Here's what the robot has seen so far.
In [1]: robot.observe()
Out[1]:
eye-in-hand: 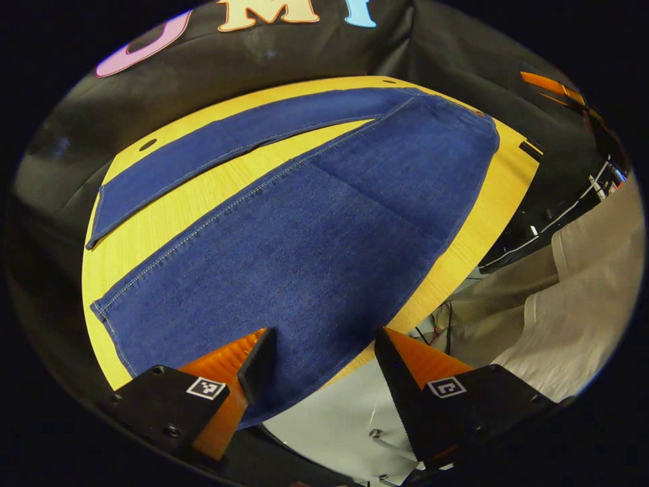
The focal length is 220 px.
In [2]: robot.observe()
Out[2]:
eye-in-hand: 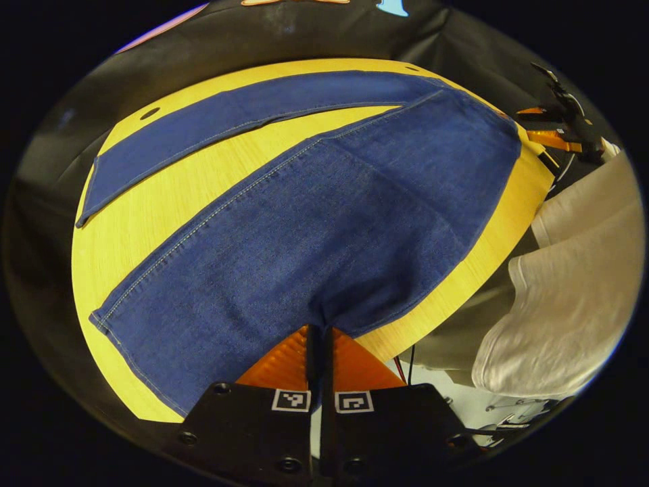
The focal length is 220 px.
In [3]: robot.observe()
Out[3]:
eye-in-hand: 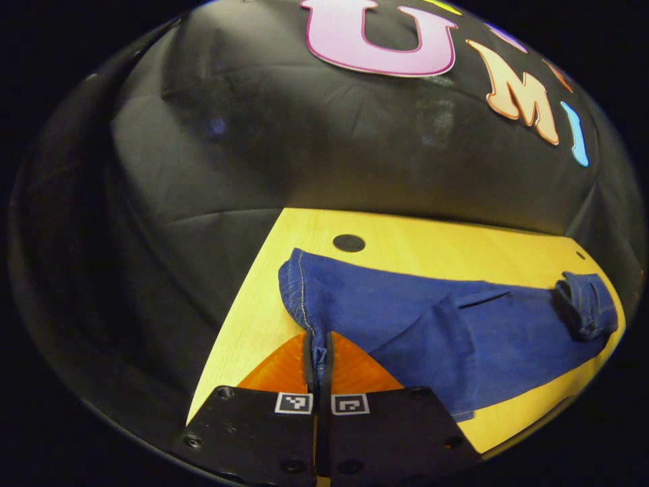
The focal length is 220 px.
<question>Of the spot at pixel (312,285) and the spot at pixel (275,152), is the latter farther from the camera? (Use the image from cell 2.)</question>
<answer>Yes.</answer>
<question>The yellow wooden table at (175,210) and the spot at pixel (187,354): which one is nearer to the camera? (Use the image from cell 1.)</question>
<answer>The spot at pixel (187,354).</answer>
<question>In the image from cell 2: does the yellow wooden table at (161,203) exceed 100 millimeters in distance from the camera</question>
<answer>Yes.</answer>
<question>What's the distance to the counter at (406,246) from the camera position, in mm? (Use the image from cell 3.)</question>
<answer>About 350 millimeters.</answer>
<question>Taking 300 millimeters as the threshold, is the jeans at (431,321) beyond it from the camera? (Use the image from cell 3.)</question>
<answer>No.</answer>
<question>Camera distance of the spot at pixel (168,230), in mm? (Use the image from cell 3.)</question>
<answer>About 439 millimeters.</answer>
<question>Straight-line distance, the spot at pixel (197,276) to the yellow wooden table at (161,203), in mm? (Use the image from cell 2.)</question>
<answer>About 100 millimeters.</answer>
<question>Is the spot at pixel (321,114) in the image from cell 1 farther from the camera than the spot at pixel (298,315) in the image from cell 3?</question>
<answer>Yes.</answer>
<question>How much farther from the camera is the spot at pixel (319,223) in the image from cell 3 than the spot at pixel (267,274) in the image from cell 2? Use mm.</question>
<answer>265 millimeters.</answer>
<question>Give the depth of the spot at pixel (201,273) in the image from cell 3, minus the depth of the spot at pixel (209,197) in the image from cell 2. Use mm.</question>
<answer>345 millimeters.</answer>
